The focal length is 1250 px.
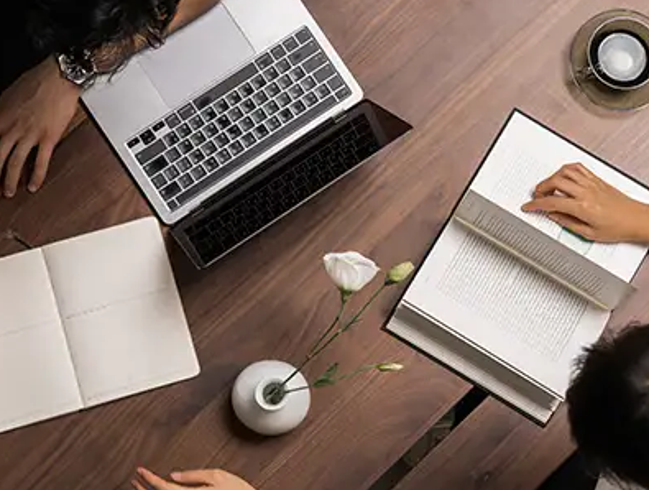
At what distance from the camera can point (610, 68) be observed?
1.48m

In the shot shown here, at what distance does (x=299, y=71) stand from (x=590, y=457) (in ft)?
1.83

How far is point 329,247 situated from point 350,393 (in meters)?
0.17

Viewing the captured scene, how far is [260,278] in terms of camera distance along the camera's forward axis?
1.47m

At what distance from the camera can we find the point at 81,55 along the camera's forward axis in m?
1.24

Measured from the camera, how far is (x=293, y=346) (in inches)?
57.7

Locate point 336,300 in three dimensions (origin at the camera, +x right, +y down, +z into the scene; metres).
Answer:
(0.01, 0.06, 1.46)

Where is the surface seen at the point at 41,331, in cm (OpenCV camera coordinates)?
(-33, 10, 145)

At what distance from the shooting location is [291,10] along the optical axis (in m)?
1.49

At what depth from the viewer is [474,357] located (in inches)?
57.1

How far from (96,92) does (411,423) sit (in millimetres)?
532

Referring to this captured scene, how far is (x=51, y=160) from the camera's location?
1.48m

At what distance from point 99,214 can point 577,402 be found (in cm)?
60

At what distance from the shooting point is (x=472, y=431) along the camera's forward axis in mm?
1454

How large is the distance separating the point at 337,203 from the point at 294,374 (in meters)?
0.23

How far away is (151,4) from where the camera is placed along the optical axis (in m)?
1.19

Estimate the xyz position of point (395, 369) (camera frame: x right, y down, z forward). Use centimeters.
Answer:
(8, 14, 143)

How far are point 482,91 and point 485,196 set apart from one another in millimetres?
132
